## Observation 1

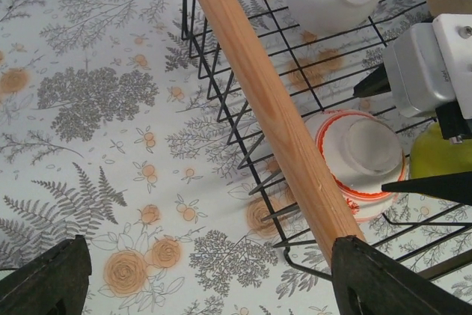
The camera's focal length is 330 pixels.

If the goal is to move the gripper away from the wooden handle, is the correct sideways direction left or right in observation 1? Left
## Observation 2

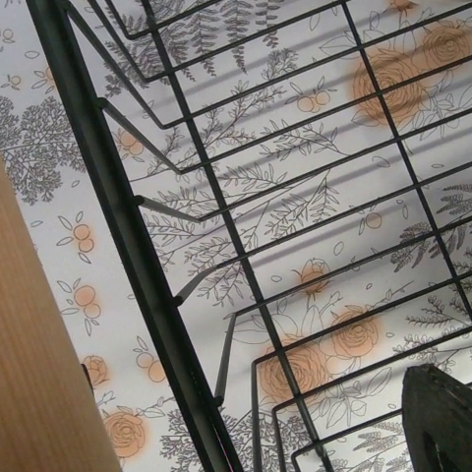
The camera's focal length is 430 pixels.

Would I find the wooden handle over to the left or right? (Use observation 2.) Left
